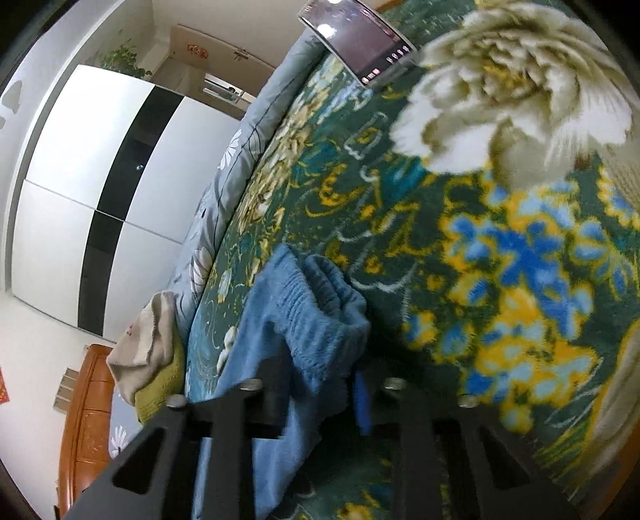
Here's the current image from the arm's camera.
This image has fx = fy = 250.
Operator: What's the camera's distance to the point at column 485, row 293?
Robot: The depth is 8.9 centimeters.
Operator: Where along the depth axis is the point at column 375, row 353, counting from the camera?
Robot: 12.7 centimeters from the camera.
Operator: What's the distance from my viewpoint to the point at column 342, row 419?
Robot: The depth is 12.8 centimeters.
Operator: Estimate the true distance between the point at column 342, row 419 and the point at column 367, row 66.
Robot: Somewhere around 31.1 centimeters.
Operator: What's the distance from my viewpoint to the point at column 367, row 66?
Robot: 18.4 centimeters or so.
Operator: How much larger is the depth of the point at column 419, row 138 than that of the point at column 446, row 238?
Robot: Roughly 2.7 centimeters farther from the camera.
Operator: If I'm looking through this camera, how far away is the point at column 382, row 139?
Robot: Somewhere near 17.1 centimeters.
